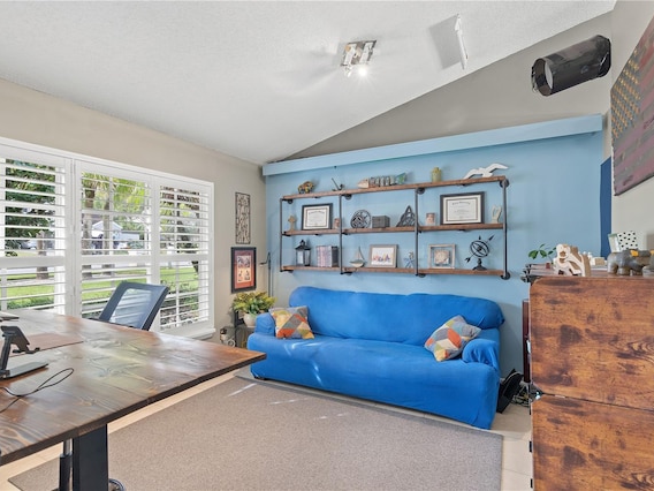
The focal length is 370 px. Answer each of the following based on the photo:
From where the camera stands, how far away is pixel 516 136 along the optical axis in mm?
3344

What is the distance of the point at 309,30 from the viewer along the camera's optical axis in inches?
102

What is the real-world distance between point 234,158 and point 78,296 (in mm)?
2255

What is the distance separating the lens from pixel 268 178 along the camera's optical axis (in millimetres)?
4852

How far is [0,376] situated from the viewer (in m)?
1.14

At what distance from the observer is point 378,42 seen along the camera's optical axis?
2.86 meters

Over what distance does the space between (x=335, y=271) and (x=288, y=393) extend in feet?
5.04

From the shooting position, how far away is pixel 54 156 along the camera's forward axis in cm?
277

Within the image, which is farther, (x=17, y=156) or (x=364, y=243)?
(x=364, y=243)

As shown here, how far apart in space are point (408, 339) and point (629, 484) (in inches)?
89.0

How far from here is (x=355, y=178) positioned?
4.24 m

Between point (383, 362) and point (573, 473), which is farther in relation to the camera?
point (383, 362)

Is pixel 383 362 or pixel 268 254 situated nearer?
pixel 383 362

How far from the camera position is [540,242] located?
10.9 feet

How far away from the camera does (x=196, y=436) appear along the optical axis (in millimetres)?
2503

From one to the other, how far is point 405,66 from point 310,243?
2200 millimetres

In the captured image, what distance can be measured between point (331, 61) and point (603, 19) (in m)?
2.40

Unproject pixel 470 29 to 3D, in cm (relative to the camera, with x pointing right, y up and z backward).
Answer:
(116, 174, -294)

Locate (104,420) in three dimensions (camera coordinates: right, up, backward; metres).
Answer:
(-0.54, -0.43, -0.90)

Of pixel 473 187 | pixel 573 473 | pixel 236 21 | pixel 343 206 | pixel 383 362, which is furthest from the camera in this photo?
pixel 343 206

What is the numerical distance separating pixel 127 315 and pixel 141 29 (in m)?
1.79

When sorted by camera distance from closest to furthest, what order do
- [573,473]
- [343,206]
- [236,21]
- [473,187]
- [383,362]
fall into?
[573,473] → [236,21] → [383,362] → [473,187] → [343,206]

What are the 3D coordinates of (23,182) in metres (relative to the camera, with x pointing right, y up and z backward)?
(-2.13, 0.44, -2.59)
